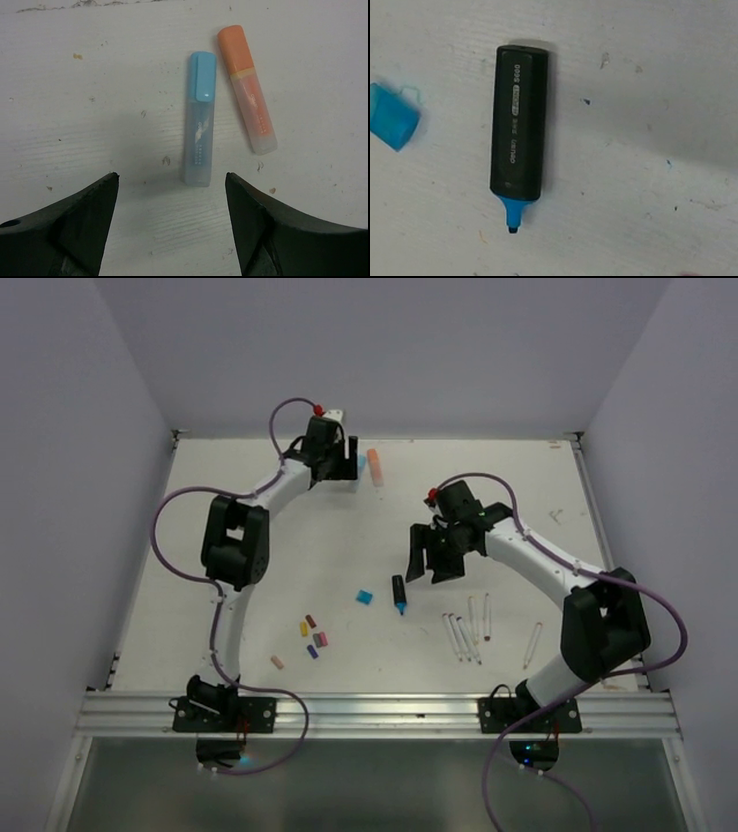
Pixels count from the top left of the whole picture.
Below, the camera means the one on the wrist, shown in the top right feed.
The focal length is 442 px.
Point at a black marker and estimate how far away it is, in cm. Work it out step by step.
Location: (518, 136)
Endpoints: (492, 137), (544, 140)
Span in the image = √((544 - 492)² + (140 - 137)²) = 52 px
Actual span ≈ 2.6 cm
Distance = focal length × actual span / span in the image = 442 × 2.6 / 52 = 22.1 cm
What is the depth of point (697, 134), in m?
0.19
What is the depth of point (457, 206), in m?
0.27
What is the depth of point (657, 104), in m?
0.19
